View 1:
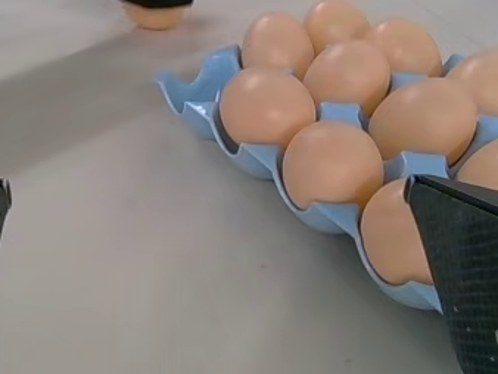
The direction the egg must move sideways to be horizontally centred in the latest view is left.
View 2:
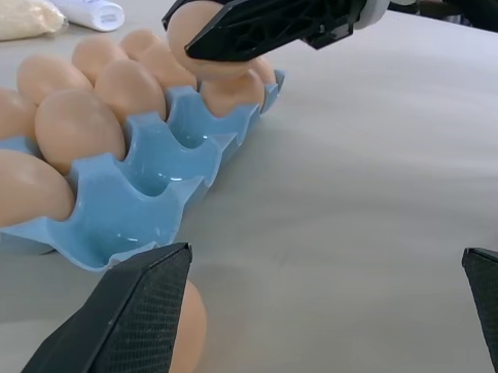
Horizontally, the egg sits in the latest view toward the left.
